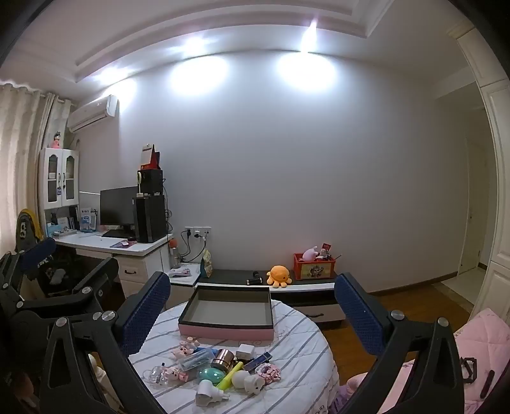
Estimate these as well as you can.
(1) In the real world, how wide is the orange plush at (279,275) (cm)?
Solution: 15.3 cm.
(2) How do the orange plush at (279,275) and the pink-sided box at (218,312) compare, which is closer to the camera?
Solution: The pink-sided box.
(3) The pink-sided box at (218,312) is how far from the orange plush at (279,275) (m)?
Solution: 0.859 m.
